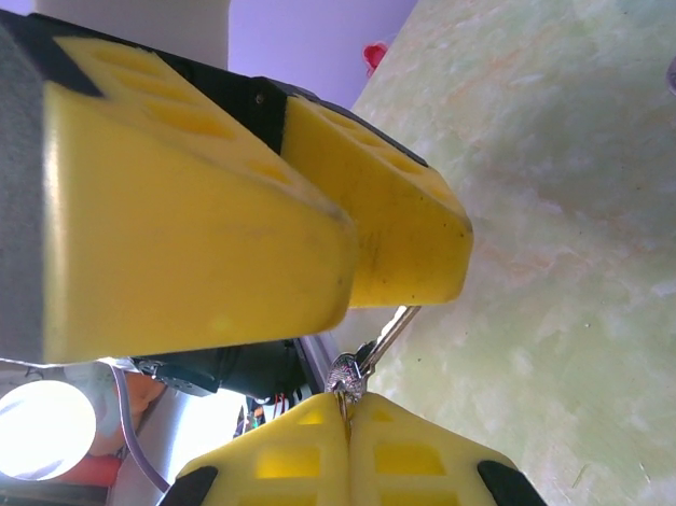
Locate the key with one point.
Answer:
[363,354]

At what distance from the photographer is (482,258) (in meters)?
0.284

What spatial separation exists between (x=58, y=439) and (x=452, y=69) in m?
0.645

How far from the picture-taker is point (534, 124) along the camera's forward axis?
296 millimetres

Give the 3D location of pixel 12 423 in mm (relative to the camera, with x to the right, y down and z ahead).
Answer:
(-403, 212, 516)

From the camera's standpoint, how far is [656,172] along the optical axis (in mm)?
213

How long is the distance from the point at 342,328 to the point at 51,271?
0.350 m

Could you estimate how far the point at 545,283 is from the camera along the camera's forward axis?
239 millimetres

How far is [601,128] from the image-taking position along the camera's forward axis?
0.250 m

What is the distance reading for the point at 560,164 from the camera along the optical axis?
0.264 metres

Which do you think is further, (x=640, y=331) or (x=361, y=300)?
(x=640, y=331)

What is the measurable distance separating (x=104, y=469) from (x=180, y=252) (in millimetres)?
821

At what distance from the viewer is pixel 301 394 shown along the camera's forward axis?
15.48 inches

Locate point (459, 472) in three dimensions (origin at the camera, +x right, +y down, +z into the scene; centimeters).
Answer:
(1.8, 3.2, 6.0)

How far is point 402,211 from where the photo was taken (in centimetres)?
8.2

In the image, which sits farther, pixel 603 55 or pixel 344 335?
pixel 344 335

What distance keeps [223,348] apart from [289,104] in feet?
1.003

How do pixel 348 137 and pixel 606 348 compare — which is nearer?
pixel 348 137
